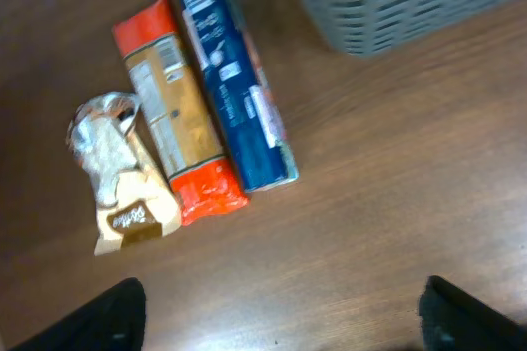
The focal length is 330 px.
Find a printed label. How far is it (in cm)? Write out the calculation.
Position in the image: (256, 90)
Endpoints: (254, 86), (274, 145)
Apparent size = sqrt((274 - 254)**2 + (145 - 86)**2) = 62 px
Actual size ~ 7.0 cm
Depth = focal length * actual size / apparent size = 330 * 7.0 / 62 = 37.3 cm
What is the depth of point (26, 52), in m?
0.52
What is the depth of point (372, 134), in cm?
40.7
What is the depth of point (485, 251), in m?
0.38
